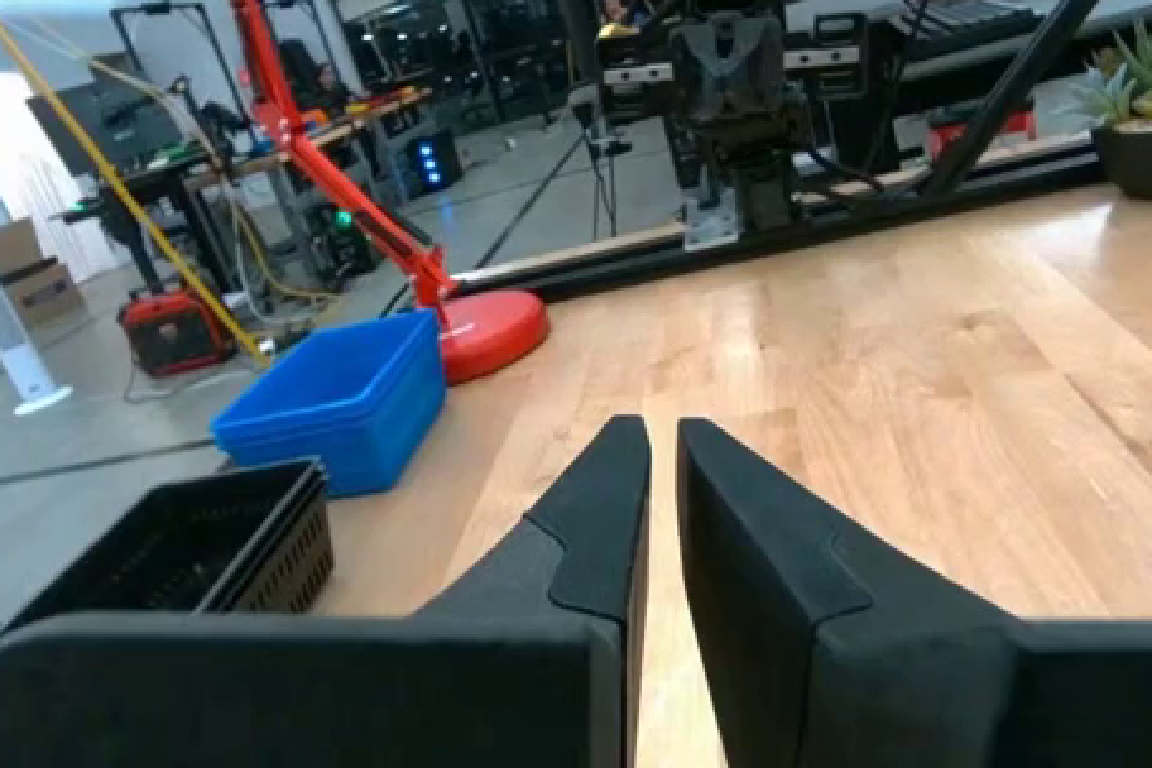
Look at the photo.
**Question:** How broad is the blue basket seen at (352,362)?
**Answer:** 158 mm

**Question:** Which is further off, the blue basket seen at (352,362) or the black basket seen at (195,554)?
**Answer:** the blue basket

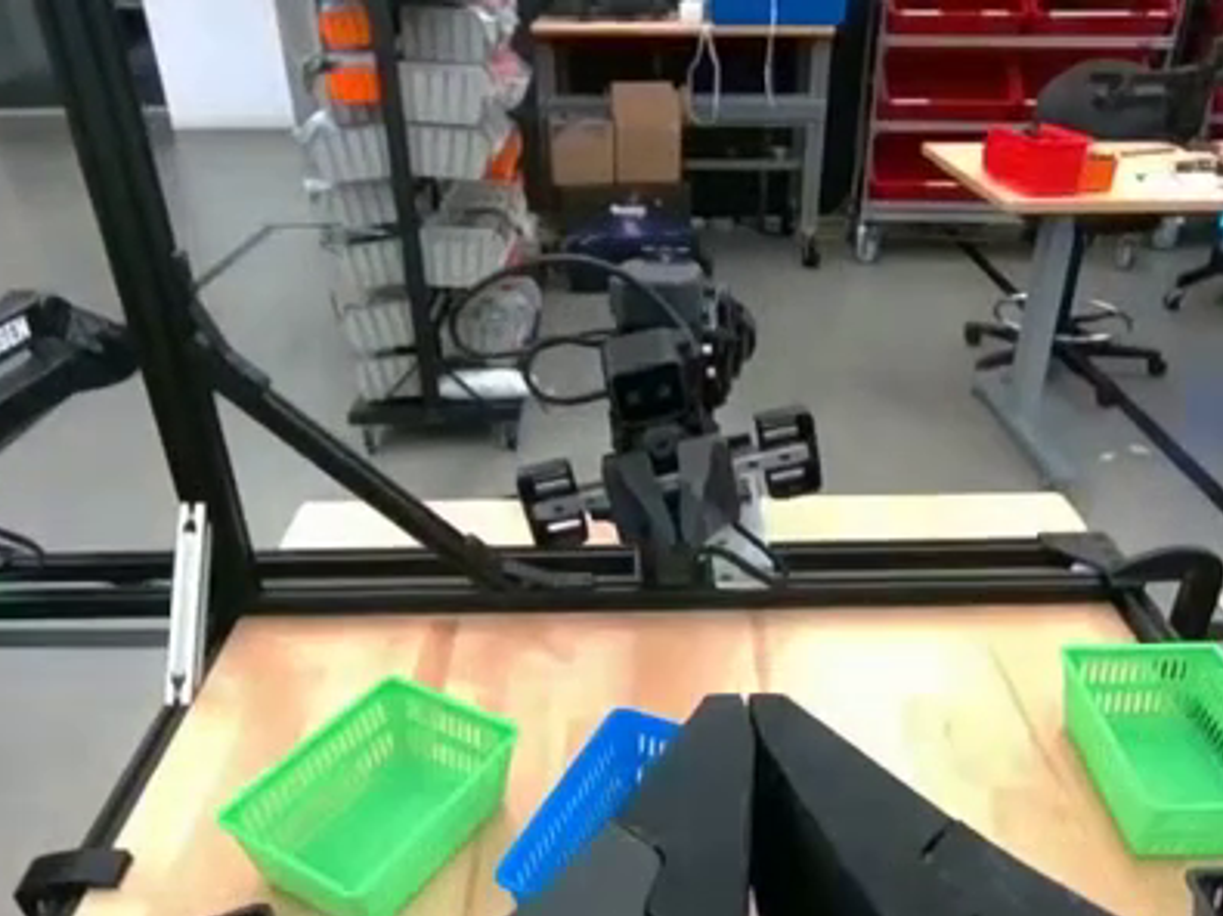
**Question:** How broad is the green basket seen at (369,806)?
**Answer:** 153 mm

